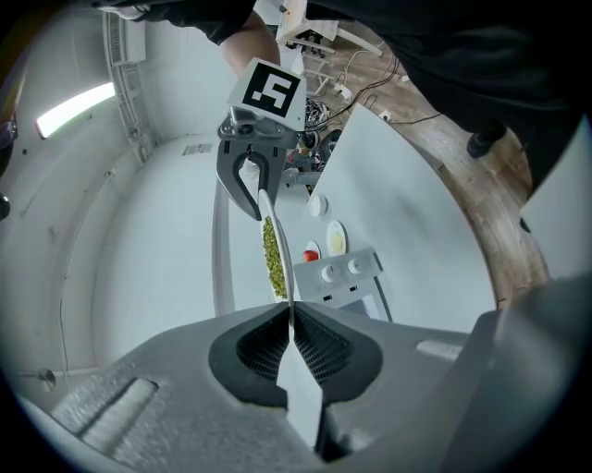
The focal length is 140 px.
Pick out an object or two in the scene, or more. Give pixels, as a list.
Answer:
- plate [276, 252]

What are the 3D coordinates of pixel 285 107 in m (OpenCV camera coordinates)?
(-0.011, -0.148, 0.131)

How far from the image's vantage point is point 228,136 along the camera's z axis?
0.145 m

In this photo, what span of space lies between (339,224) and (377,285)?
25.4cm

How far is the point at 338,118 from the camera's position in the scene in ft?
4.326

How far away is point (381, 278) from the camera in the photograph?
1.198 ft

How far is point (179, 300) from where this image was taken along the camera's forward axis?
0.957m

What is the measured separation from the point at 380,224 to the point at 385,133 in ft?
0.797

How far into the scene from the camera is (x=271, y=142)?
17.2cm

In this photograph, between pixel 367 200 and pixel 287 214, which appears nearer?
pixel 367 200

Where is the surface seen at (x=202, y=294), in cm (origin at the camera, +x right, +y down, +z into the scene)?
(-81.0, 54.0, 104.0)

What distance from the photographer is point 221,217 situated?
62.85 inches

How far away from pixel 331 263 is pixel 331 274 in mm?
33

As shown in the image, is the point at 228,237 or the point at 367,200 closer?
the point at 367,200

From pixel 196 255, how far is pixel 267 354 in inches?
57.76

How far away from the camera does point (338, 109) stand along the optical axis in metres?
1.273

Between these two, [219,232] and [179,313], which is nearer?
[179,313]

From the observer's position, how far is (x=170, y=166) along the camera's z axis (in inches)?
67.50
